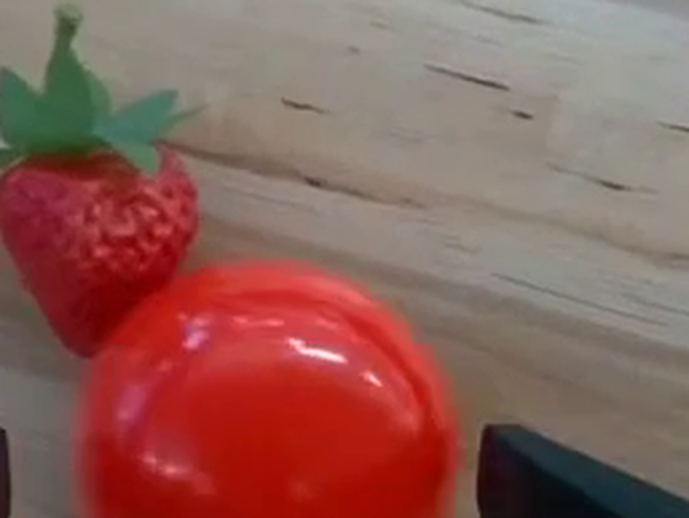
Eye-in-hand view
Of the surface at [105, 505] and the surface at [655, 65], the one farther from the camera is the surface at [655, 65].
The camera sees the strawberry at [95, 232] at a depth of 4.7 inches.
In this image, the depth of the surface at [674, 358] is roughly 6.3 inches.
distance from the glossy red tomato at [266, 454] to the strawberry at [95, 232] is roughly 1.6 inches
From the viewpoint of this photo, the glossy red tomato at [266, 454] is 4.1 inches away.
